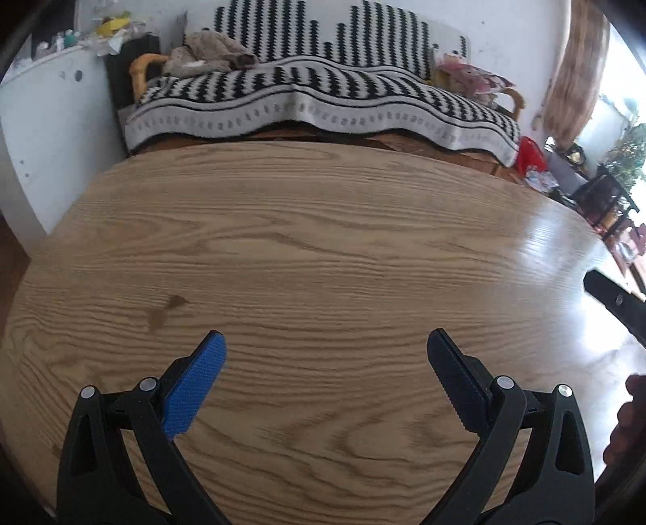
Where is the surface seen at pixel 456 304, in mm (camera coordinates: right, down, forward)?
(115, 36, 193)

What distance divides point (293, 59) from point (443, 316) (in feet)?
4.119

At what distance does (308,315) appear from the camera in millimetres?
178

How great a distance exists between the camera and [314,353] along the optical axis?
6.30 inches

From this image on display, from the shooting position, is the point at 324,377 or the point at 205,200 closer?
the point at 324,377

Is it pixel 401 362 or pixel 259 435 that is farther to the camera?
pixel 401 362

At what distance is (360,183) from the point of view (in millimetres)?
293

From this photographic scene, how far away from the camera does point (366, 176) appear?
1.002 feet

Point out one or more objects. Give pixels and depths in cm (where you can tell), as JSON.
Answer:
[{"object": "sofa", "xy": [323, 105], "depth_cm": 68.9}, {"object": "white cabinet", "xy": [53, 133]}, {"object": "table", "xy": [323, 242], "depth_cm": 22.4}, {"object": "small dark stain", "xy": [166, 311], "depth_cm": 16.5}]

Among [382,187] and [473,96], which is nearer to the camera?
[382,187]

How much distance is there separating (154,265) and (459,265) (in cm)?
29.2

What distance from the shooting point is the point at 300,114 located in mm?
692

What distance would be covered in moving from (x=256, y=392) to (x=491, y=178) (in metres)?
0.488

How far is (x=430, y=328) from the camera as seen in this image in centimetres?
17.7

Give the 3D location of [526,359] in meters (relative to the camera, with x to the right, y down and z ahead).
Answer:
(0.186, 0.089, 0.158)

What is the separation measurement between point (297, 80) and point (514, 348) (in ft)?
2.806

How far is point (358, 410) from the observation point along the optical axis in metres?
0.137

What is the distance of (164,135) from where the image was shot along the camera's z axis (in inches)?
25.78
